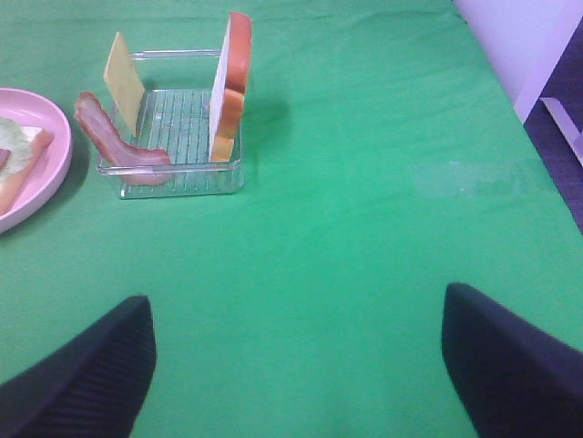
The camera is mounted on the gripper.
additional distance pixel x=58, y=198 beyond pixel x=176, y=323 ... 7.9 cm
additional distance pixel x=569, y=67 beyond pixel x=510, y=260 ... 137.8 cm
additional distance pixel x=439, y=83 beyond pixel x=358, y=215 ... 13.6 cm
